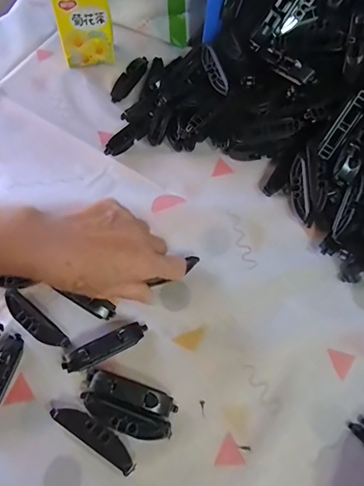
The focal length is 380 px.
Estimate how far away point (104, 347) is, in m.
0.35
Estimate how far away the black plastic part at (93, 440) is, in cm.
32.1
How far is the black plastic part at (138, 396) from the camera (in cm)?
33.5
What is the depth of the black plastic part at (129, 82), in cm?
51.6
